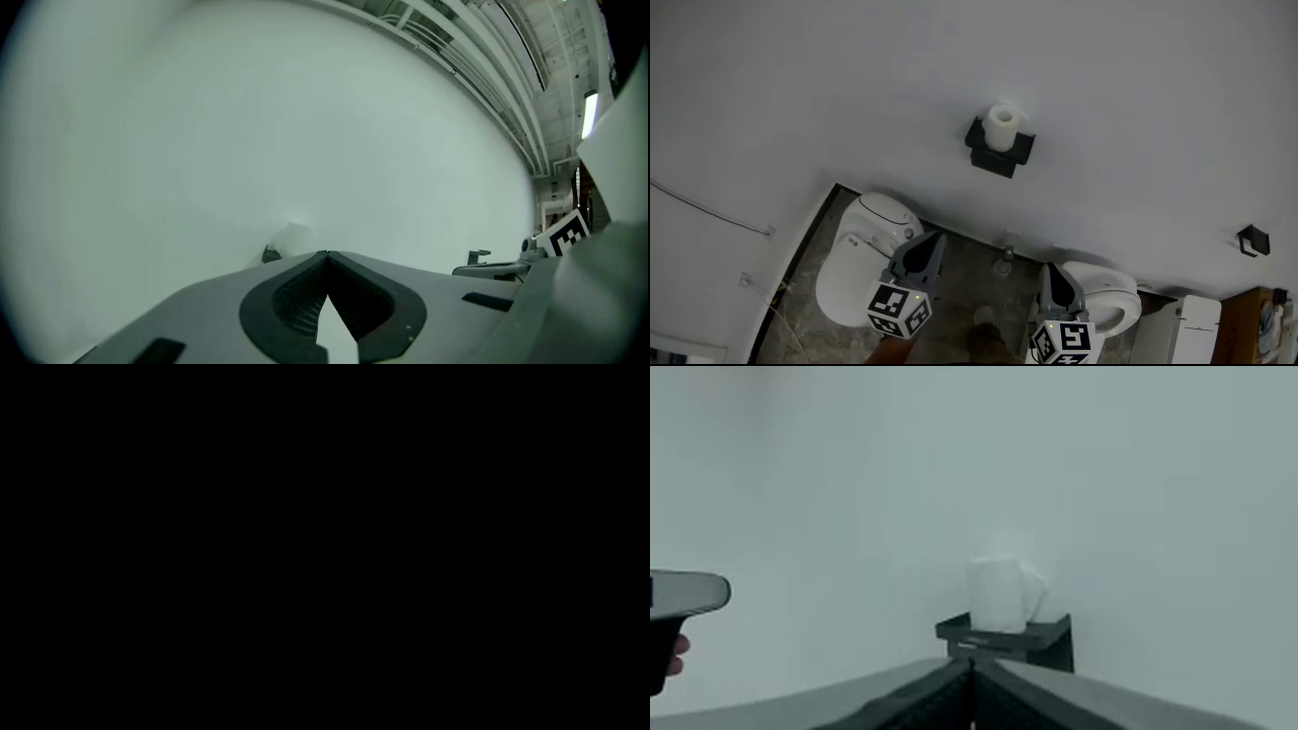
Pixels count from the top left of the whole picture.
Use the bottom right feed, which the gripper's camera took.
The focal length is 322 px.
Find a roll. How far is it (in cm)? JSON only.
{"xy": [1003, 590], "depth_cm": 44.4}
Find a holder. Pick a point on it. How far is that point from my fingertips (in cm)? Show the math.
Where the fingertips would meet: pixel (944, 657), depth ≈ 10.7 cm
Holder: pixel (1003, 639), depth ≈ 40.7 cm
Forward = object depth - fingertip depth = 40.7 - 10.7 = 30.0 cm
Right of the fingertips ≈ 6.0 cm
Down from the fingertips ≈ 12.3 cm
Straight-line distance = √(forward² + right² + down²) = √(30.0² + 6.0² + 12.3²) = 33.0 cm
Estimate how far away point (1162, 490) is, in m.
0.39
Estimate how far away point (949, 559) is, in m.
0.58
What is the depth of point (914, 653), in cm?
62.2
